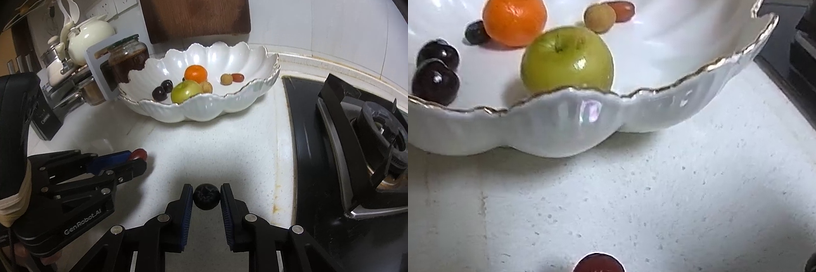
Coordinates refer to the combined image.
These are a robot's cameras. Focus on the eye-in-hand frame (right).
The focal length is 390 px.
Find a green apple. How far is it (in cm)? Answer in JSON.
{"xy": [568, 59], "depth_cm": 17.9}
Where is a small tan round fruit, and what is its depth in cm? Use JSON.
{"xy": [599, 16], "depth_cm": 26.1}
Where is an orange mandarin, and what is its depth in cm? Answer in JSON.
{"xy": [515, 16], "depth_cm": 23.6}
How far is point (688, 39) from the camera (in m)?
0.253
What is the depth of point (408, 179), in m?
0.195
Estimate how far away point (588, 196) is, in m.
0.188
